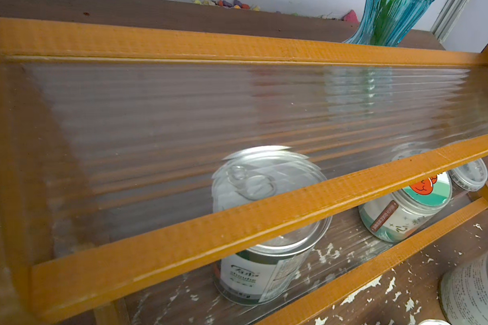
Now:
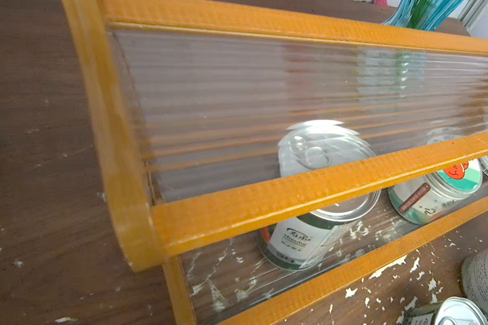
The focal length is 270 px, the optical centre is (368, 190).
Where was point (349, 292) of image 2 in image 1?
[318, 322]
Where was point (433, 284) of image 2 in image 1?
[410, 304]
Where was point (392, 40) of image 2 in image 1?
[346, 57]
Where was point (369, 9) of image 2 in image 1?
[339, 26]
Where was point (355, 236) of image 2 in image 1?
[324, 260]
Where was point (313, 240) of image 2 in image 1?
[261, 276]
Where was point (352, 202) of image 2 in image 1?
[297, 233]
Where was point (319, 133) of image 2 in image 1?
[263, 160]
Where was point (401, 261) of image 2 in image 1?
[376, 282]
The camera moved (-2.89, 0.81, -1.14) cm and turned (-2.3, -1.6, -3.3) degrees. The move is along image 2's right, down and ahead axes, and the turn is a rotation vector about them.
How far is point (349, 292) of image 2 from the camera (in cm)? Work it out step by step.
Match in image 1: (318, 322)
Lens distortion: small, but non-square pixels can throw off triangulation
Depth: about 29.3 cm
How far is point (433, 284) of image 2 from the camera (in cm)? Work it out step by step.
Match in image 1: (410, 304)
Lens distortion: small, but non-square pixels can throw off triangulation
Depth: about 34.5 cm
